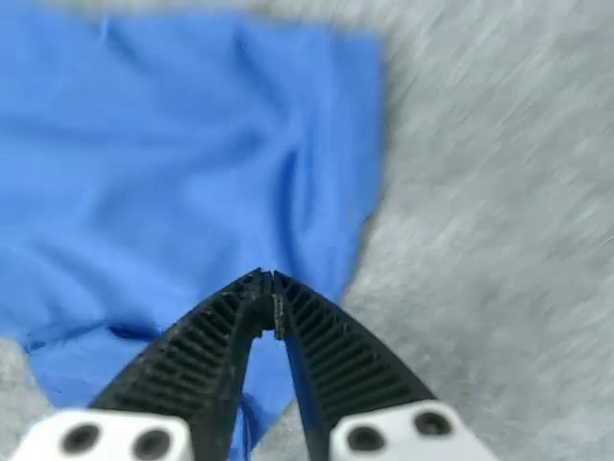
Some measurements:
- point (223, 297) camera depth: 116 mm
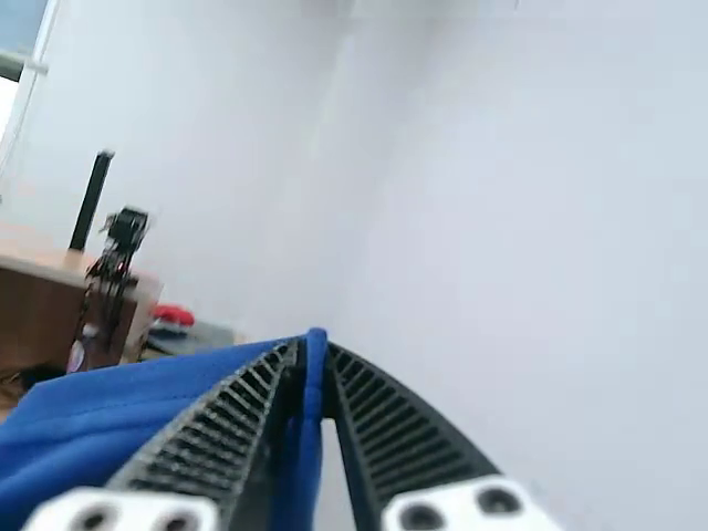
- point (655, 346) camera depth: 572 mm
